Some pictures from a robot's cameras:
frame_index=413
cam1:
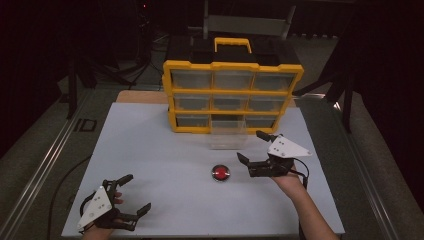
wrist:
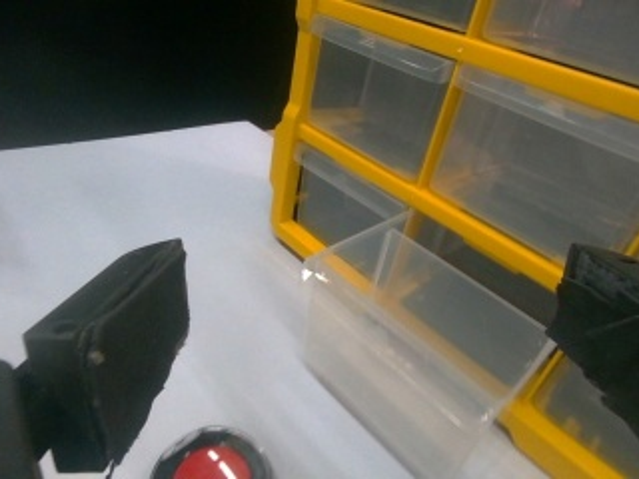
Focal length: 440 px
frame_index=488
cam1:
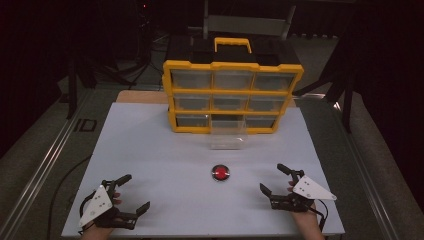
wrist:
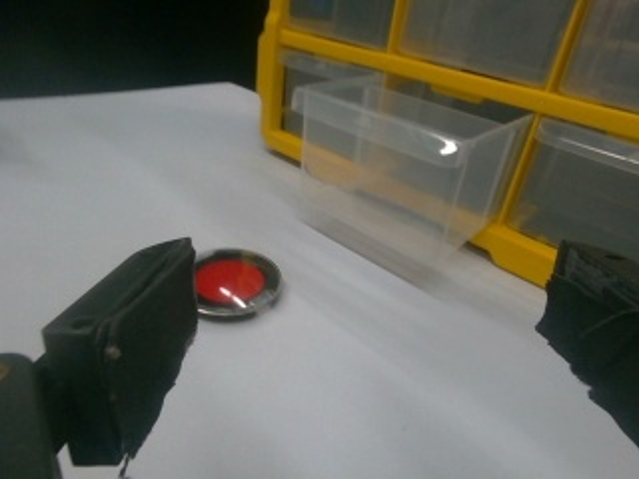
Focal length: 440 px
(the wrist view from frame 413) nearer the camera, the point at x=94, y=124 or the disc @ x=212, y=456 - the disc @ x=212, y=456
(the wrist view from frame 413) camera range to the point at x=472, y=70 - 23.8cm
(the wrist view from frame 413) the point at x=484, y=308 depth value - 24.9cm
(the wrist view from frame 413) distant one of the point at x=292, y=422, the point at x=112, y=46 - the point at x=112, y=46
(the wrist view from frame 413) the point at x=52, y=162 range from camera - 47.6cm
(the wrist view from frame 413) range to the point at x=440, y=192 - 28.2cm
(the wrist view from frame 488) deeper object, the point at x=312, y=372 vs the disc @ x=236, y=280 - the disc @ x=236, y=280
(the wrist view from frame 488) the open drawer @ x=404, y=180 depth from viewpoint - 24.7cm
